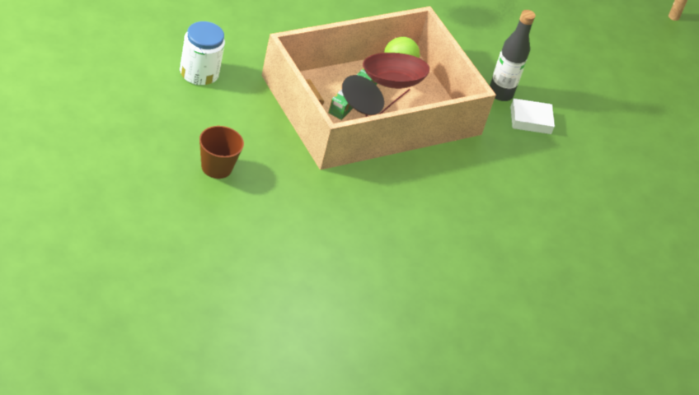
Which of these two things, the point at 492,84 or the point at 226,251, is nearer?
the point at 226,251

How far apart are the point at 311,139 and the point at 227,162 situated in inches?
8.39

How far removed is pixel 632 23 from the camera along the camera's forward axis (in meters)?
3.889

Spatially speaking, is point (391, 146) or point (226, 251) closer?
point (226, 251)

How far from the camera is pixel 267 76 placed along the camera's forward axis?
3.470 m

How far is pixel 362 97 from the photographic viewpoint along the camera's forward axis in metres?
3.434

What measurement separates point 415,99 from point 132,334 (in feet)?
3.079

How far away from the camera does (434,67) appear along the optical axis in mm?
3599

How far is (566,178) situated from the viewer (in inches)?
136.07

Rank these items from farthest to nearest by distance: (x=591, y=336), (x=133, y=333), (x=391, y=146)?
(x=391, y=146), (x=591, y=336), (x=133, y=333)

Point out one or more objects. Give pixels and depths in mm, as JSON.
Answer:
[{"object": "jar", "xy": [202, 53], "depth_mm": 3364}, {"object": "box", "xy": [532, 116], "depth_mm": 3536}]

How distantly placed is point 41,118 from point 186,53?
34.1cm

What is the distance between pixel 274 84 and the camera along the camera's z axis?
3.443m

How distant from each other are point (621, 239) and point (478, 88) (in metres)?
0.446

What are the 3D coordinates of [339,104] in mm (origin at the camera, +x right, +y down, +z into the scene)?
(-22, -198, 3414)

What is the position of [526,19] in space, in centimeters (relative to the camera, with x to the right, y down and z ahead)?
(38.2, -38.5, 344.3)

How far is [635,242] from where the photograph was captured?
335.9cm

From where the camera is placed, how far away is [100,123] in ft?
10.823
